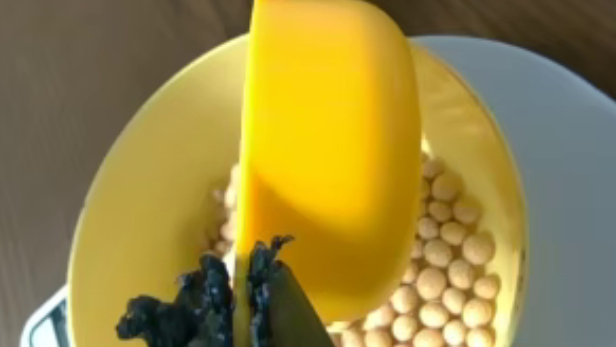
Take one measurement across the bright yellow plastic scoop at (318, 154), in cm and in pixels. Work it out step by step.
Real size ≈ 2.9 cm
Opposite edges: (241, 151), (417, 158)
Size in the image = √((417 - 241)² + (158 - 151)²) = 176 px
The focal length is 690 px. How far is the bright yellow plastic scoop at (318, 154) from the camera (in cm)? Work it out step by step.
Depth = focal length × real size / size in the image = 690 × 2.9 / 176 = 11.4 cm
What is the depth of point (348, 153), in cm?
10.7
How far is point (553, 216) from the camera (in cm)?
17.6
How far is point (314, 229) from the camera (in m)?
0.11
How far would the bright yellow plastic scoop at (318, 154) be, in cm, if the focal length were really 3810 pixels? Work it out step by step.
Depth = focal length × real size / size in the image = 3810 × 2.9 / 176 = 62.8 cm
